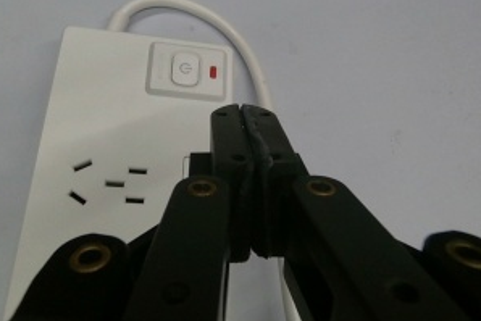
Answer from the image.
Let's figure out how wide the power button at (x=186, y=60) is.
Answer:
1.3 cm
